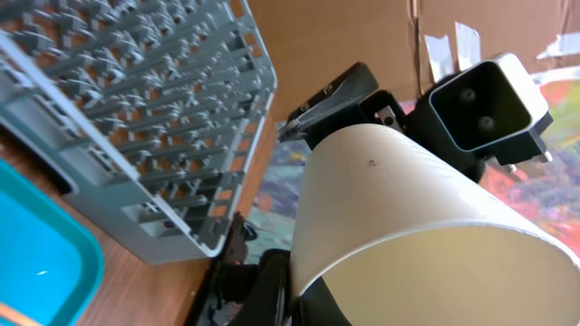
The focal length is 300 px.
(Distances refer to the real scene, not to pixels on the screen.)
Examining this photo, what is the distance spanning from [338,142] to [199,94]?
0.468 meters

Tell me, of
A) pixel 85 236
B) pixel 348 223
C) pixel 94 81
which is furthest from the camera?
pixel 94 81

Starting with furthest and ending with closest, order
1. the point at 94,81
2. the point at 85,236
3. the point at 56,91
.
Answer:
1. the point at 94,81
2. the point at 85,236
3. the point at 56,91

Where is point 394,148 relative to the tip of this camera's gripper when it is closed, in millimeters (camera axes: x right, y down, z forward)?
(41, -40, 18)

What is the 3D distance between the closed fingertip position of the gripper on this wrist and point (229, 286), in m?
0.442

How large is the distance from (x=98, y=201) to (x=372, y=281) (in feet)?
1.005

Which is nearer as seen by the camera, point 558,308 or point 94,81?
point 558,308

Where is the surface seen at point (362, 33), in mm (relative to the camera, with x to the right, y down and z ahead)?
(175, -323, 728)

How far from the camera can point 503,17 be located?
2.209 ft

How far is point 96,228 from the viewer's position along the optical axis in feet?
1.138

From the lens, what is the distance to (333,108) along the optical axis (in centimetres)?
17.1

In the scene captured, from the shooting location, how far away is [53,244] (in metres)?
0.296

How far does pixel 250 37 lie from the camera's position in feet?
2.202

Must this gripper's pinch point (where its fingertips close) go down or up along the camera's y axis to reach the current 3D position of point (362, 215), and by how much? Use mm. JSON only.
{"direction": "up", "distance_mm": 20}

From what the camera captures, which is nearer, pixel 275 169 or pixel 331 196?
pixel 331 196

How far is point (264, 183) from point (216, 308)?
2.071ft

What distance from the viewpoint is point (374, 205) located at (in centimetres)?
8.0

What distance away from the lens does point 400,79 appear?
0.779 m

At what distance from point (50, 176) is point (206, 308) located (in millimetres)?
302

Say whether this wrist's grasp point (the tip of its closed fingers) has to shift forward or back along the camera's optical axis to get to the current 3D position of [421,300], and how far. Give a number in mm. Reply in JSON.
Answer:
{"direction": "forward", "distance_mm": 27}

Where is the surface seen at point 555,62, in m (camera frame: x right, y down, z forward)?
(0.643, -0.246, 0.708)

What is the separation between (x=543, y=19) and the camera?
26.26 inches

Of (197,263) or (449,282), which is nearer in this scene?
(449,282)

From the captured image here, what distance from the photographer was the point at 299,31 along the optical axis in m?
0.749

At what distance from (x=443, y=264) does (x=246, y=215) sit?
0.598m

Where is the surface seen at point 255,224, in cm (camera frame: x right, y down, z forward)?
(-14.9, 24.6, 120.4)

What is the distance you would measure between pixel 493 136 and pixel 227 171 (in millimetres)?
400
